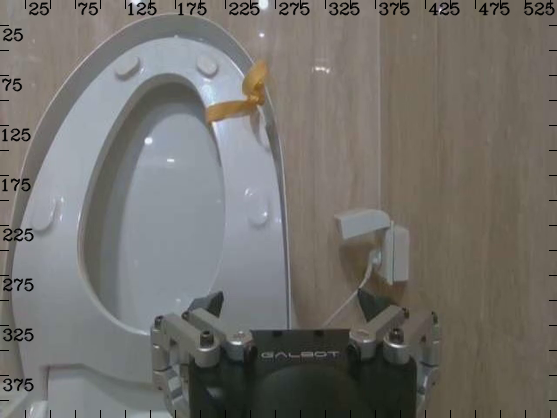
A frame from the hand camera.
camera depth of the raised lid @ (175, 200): 46 cm
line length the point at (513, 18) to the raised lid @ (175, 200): 53 cm
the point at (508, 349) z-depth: 38 cm
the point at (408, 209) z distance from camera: 65 cm
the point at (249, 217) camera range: 37 cm
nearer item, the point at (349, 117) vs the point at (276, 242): the point at (276, 242)
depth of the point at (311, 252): 72 cm
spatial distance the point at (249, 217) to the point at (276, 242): 4 cm
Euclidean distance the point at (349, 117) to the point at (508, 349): 51 cm
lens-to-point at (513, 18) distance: 38 cm
